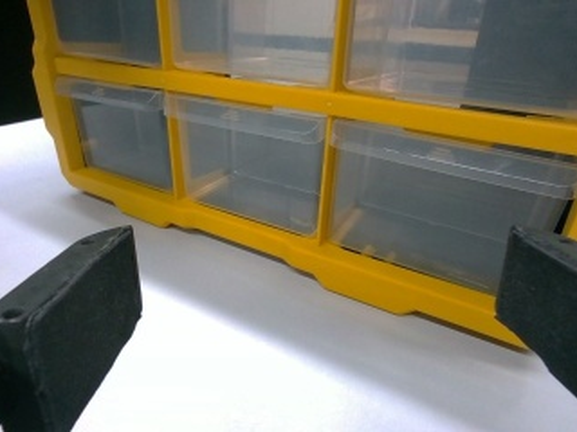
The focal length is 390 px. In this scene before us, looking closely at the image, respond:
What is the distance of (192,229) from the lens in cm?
30.8

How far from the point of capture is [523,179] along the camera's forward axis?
0.173 m

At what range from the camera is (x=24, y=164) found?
42.5 centimetres

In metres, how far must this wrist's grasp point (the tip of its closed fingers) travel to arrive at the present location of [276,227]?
0.158

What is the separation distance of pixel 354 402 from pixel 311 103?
15.1 centimetres

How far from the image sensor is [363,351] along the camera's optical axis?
0.204m

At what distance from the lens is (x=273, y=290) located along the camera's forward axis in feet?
0.807

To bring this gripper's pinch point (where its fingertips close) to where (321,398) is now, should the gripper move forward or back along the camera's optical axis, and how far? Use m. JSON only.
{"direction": "forward", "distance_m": 0.066}

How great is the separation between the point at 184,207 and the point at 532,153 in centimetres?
22.2

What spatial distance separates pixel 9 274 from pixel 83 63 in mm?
160

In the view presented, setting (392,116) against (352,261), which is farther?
(352,261)

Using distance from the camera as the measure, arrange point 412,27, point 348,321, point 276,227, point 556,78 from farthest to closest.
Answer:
point 276,227
point 348,321
point 412,27
point 556,78

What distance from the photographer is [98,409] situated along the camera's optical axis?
169mm

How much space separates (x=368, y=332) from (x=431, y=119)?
116 mm

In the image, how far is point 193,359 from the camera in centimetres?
19.5

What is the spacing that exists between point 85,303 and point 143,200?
9.79 inches

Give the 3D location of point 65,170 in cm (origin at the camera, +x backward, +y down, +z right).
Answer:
(-34.6, -4.1, -19.9)

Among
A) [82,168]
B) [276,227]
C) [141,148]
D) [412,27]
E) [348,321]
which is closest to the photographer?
[412,27]

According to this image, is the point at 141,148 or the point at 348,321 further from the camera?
the point at 141,148

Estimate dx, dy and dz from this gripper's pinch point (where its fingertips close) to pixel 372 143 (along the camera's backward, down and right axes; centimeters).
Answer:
(-8.8, -4.4, 3.5)

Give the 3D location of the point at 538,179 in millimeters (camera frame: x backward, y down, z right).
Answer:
(-171, -16, 109)

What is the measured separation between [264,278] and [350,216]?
2.73 inches

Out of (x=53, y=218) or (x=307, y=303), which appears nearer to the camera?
(x=307, y=303)

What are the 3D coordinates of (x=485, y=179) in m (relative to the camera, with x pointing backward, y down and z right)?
(-0.179, -0.017, 0.090)

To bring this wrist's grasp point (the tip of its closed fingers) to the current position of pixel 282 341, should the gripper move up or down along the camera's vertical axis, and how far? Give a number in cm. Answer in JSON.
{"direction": "down", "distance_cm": 6.0}

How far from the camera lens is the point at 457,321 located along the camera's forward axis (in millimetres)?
213

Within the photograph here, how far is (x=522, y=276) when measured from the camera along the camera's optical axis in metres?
0.091
